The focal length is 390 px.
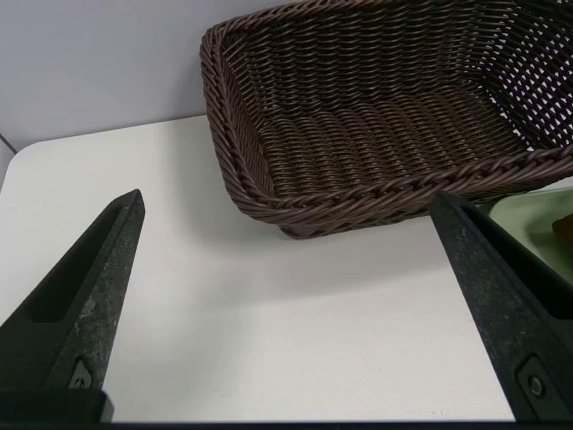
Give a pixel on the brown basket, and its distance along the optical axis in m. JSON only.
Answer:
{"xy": [382, 119], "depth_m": 0.378}

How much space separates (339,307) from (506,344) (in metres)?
0.207

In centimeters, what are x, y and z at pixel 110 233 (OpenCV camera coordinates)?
(-4.3, 0.5, 9.1)

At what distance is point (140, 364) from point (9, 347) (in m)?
0.232

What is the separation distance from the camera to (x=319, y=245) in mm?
318

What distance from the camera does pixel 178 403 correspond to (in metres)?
0.257

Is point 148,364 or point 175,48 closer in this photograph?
point 148,364

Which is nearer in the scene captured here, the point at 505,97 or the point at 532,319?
the point at 532,319

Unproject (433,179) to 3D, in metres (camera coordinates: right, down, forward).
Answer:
(0.084, -0.021, 0.230)

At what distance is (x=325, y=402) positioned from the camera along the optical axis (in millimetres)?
257

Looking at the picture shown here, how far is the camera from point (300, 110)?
0.383 m

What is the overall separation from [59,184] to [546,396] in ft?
1.310

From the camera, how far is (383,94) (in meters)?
0.390

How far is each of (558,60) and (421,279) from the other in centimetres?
20.8

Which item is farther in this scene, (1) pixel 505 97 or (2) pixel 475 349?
(1) pixel 505 97

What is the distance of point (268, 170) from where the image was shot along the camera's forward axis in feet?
1.134

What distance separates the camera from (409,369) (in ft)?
0.876

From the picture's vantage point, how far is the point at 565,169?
0.774 feet
